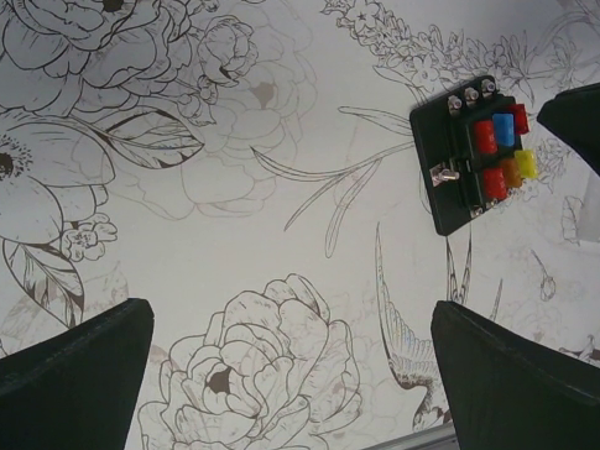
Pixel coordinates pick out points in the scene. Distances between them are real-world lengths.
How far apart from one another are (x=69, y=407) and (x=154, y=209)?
0.473 feet

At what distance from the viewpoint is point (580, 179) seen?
1.273ft

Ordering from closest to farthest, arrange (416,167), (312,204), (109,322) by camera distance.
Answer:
(109,322) < (312,204) < (416,167)

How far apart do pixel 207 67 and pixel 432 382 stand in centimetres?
26.0

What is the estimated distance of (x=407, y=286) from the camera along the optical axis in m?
0.32

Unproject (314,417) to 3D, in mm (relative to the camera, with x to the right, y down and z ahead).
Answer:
(9, 121, 297)

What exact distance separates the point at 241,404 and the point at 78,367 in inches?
7.38

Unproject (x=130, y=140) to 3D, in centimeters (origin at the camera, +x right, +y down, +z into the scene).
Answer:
(-7.6, -3.8, 21.9)

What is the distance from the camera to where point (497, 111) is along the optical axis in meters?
0.30

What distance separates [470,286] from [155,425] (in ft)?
0.76

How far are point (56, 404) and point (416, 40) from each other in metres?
0.27

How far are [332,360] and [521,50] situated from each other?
24.1 centimetres

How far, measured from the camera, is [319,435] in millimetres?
302

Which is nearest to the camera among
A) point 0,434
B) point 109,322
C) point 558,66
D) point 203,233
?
point 0,434

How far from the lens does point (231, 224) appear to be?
25.0 centimetres

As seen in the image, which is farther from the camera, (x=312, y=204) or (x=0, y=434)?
(x=312, y=204)

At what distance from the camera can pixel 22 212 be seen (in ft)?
0.67

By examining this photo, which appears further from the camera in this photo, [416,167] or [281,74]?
[416,167]

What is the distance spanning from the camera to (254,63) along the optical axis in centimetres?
24.2

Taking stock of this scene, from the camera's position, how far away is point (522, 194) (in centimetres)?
35.7

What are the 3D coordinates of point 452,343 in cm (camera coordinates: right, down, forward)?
(4.2, 3.2, 13.1)

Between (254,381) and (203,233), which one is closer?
(203,233)

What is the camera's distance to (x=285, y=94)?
9.93 inches
